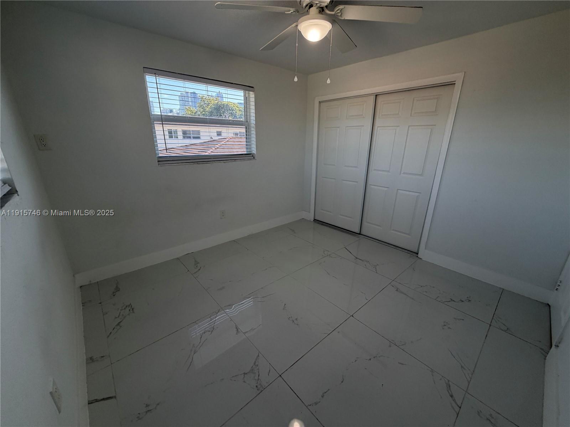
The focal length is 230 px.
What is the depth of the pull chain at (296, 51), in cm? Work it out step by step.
Edges: (297, 26), (295, 82)
Real size ≈ 38.5 cm
Size in pixels = √((297 − 295)² + (82 − 26)²) = 56 px
Depth = focal length × real size / size in pixels = 230 × 38.5 / 56 = 158.1 cm
